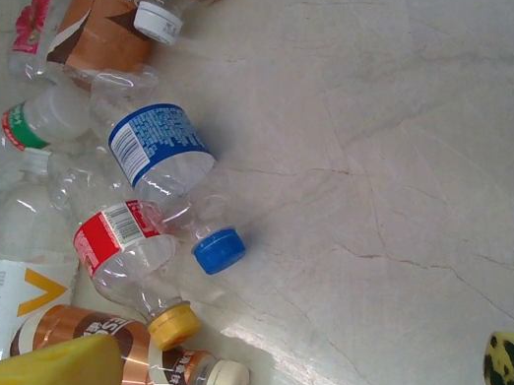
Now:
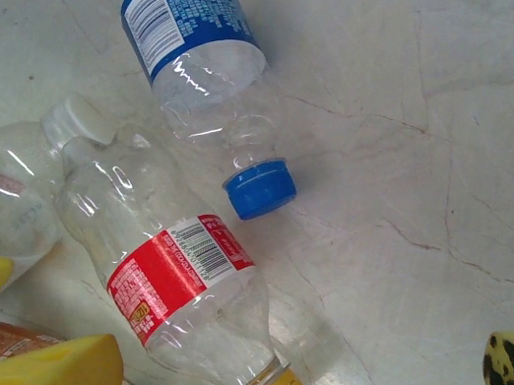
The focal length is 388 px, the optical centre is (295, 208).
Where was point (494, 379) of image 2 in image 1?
on the gripper
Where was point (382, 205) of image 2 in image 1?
[332, 233]
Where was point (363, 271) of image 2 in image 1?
[331, 286]
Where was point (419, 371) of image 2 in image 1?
[389, 353]
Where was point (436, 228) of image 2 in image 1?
[374, 241]
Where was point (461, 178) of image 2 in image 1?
[381, 200]
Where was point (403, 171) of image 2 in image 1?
[340, 205]
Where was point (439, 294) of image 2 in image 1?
[388, 290]
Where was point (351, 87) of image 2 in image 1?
[290, 153]
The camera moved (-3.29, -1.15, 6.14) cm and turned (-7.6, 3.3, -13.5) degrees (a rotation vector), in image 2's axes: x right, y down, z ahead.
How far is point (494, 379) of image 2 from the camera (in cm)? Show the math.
In image 1: it moves with the camera, so can't triangulate
Depth by eye: about 8.9 cm
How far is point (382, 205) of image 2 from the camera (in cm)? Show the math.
In image 1: (332, 233)
Lens distortion: small
Corrected for the turn = (332, 233) rotated by (7.6, -3.3, 13.5) degrees = (309, 187)
Disparity in x = 309 - 382 = -73 px
Pixels from centre = 309 - 295 = 14 px
Depth = (focal length * move right - pixels from centre * move ahead) / disparity = (388 * (-3.29) - 14 * 6.14) / (-73) = (-1276.52 - 85.96) / (-73) = -1362.48 / (-73) = 18.7 cm
